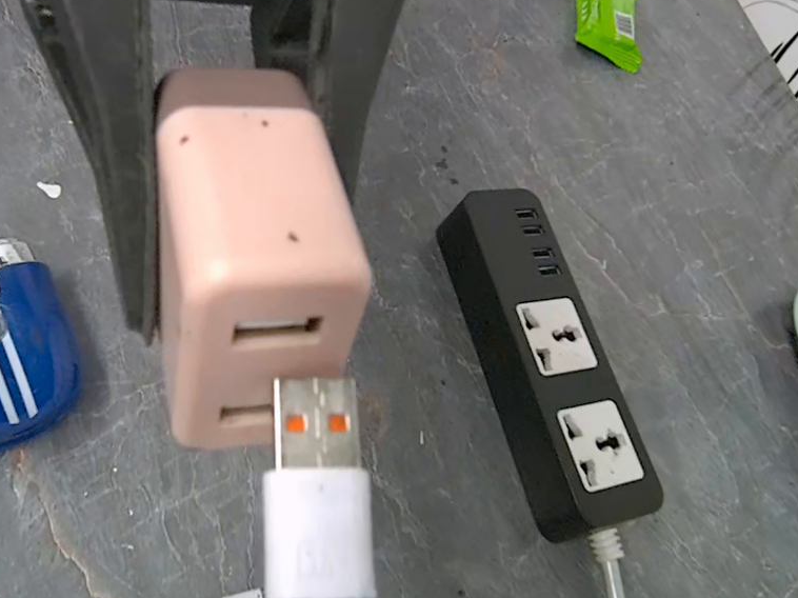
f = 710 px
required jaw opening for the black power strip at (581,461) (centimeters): 6
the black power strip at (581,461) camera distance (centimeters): 31
